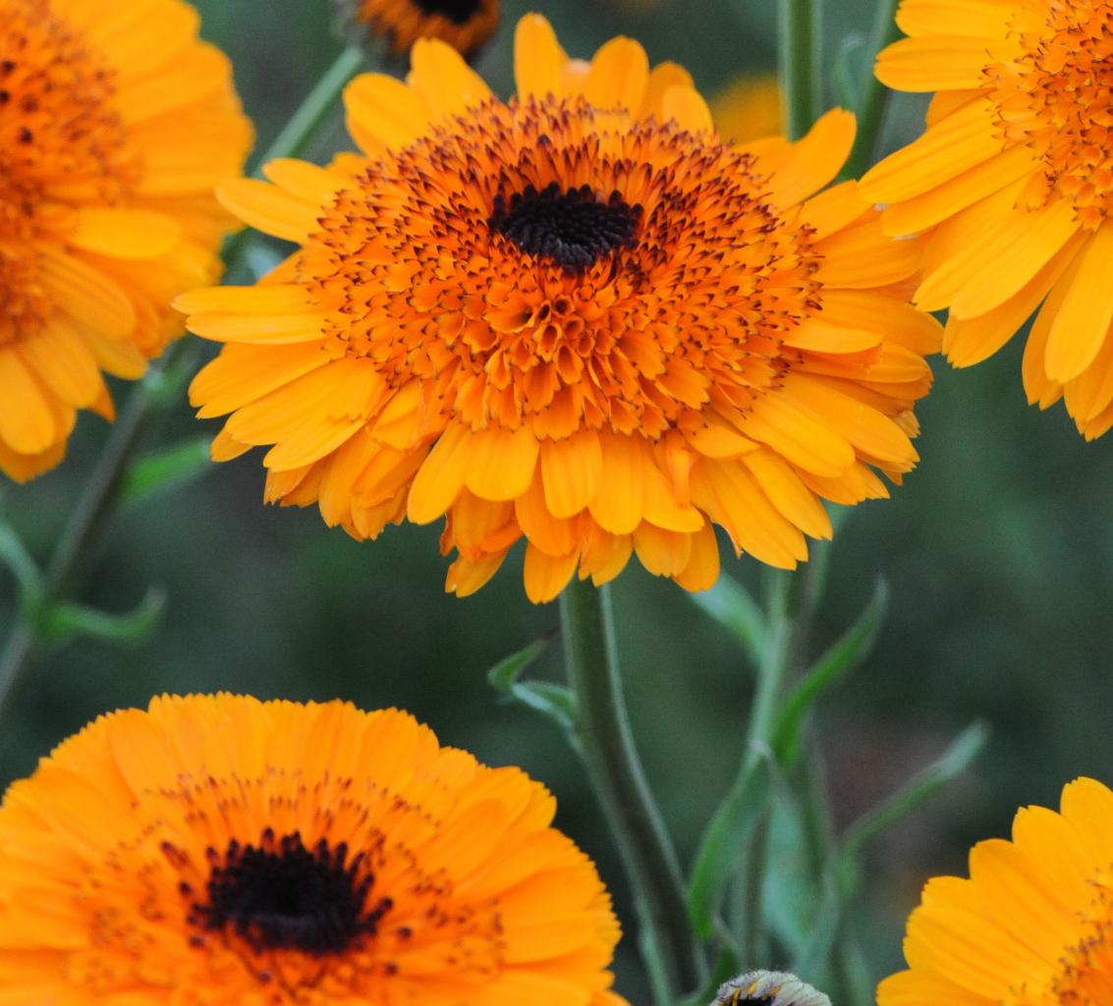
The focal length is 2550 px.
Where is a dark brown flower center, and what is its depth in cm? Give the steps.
Location: (290, 896)
Opposite edges: (207, 889), (390, 905)
Size in the image = sqrt((390 - 207)^2 + (905 - 889)^2) = 184 px
Actual size ≈ 1.6 cm
Depth = focal length * actual size / size in the image = 2550 * 1.6 / 184 = 22.2 cm
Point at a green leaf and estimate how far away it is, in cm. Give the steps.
Location: (728, 840)
Opposite edges: (693, 927), (766, 749)
Size in the image = sqrt((766 - 693)^2 + (927 - 749)^2) = 192 px
Actual size ≈ 1.9 cm
Depth = focal length * actual size / size in the image = 2550 * 1.9 / 192 = 25.2 cm
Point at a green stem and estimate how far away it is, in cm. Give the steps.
Location: (762, 739)
Opposite edges: (750, 959), (786, 576)
Size in the image = sqrt((786 - 750)^2 + (959 - 576)^2) = 385 px
Actual size ≈ 4.3 cm
Depth = focal length * actual size / size in the image = 2550 * 4.3 / 385 = 28.5 cm
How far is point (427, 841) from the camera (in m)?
0.227
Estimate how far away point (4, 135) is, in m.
0.281
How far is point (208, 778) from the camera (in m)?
0.231
